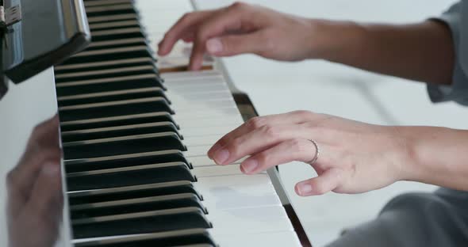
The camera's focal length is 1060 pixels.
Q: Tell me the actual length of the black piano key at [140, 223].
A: Around 8.4 centimeters.
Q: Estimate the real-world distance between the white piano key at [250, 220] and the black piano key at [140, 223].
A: Around 7.6 centimeters.
